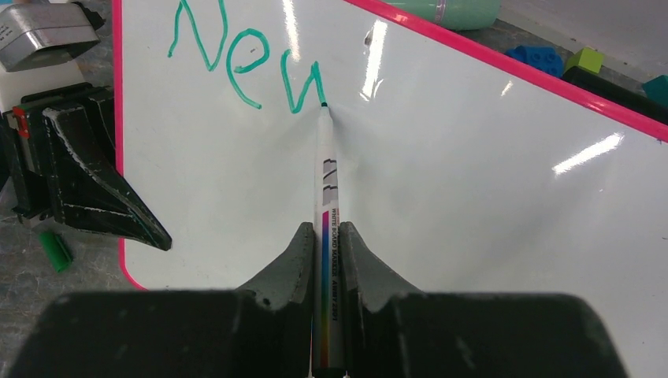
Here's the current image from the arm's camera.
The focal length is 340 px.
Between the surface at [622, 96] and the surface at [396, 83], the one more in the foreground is the surface at [396, 83].
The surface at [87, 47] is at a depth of 21.8 centimetres.
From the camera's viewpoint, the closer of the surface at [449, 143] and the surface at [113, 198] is the surface at [449, 143].
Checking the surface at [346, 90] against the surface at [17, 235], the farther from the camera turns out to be the surface at [17, 235].
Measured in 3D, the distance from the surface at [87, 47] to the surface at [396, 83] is 20.1 centimetres.
